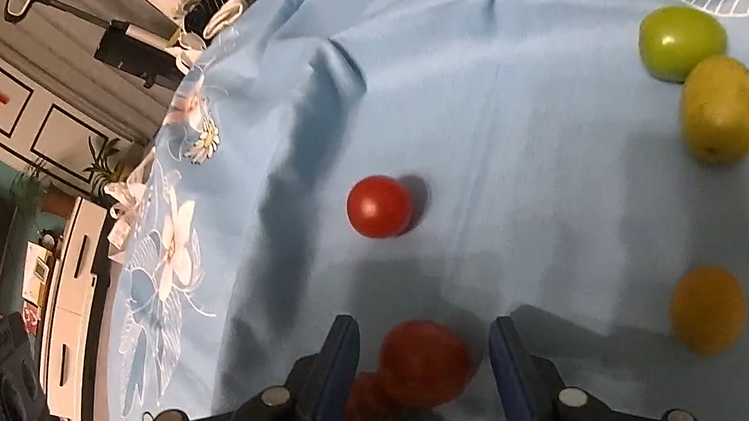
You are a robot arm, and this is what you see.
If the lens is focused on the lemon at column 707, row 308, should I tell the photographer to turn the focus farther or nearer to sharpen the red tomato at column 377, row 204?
farther

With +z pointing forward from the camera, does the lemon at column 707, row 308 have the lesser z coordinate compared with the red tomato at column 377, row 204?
yes

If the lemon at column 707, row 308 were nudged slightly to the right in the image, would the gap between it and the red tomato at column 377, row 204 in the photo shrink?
no

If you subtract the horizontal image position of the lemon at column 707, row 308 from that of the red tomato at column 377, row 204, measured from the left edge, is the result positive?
no

